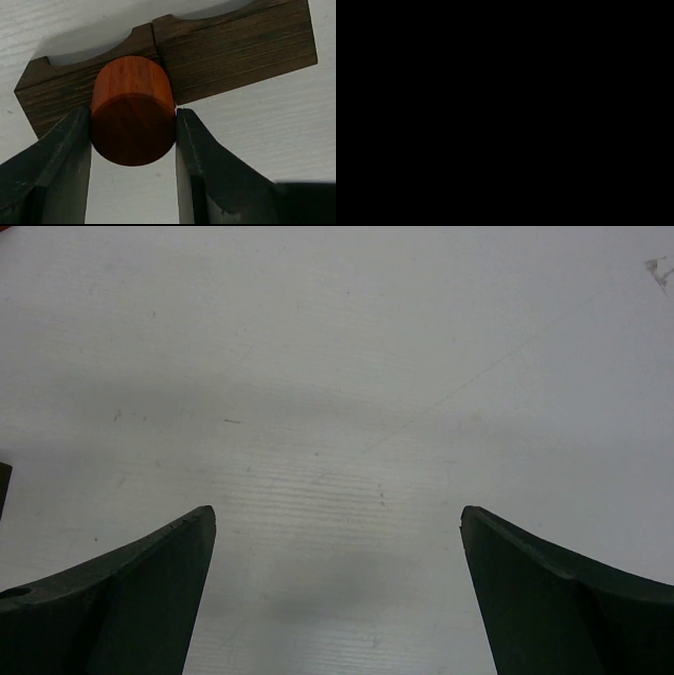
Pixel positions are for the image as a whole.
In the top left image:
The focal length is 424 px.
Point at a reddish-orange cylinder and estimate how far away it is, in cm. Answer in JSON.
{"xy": [133, 109], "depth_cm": 14.1}
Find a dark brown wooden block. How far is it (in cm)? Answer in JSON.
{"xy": [233, 37], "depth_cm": 16.5}
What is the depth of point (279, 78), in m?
0.211
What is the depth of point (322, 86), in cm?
21.4
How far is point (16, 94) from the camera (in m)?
0.170
